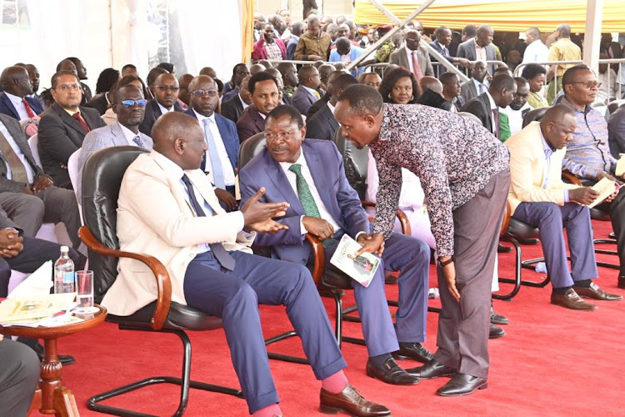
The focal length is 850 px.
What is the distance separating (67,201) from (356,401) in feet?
8.29

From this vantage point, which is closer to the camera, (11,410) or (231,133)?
(11,410)

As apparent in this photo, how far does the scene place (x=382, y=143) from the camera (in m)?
3.67

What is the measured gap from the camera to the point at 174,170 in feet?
12.0

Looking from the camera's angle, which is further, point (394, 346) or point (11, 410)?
point (394, 346)

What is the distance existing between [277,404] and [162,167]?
112cm

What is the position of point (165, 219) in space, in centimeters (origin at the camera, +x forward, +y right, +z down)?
(348, -60, 5)

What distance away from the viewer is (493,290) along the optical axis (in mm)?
5461

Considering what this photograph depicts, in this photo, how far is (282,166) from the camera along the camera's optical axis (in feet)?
14.8

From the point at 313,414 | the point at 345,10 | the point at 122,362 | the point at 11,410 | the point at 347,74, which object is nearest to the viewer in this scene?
the point at 11,410

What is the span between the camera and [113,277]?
3.70m

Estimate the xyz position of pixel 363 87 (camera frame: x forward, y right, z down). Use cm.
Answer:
(362, 22, -51)

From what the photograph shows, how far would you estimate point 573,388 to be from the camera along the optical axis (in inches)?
158

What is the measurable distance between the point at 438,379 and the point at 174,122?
176 centimetres

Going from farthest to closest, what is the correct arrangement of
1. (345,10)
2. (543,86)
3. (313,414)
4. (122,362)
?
(345,10) > (543,86) > (122,362) > (313,414)

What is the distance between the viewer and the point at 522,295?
227 inches

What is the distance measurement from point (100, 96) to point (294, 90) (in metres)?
3.02

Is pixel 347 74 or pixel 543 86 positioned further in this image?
pixel 543 86

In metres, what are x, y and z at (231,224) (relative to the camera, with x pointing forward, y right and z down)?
(3.57, -0.34, 0.07)

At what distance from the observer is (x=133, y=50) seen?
10219 mm

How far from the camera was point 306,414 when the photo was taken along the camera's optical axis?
3641 millimetres

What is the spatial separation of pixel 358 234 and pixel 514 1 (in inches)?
539

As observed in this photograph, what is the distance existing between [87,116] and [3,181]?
1.22 metres
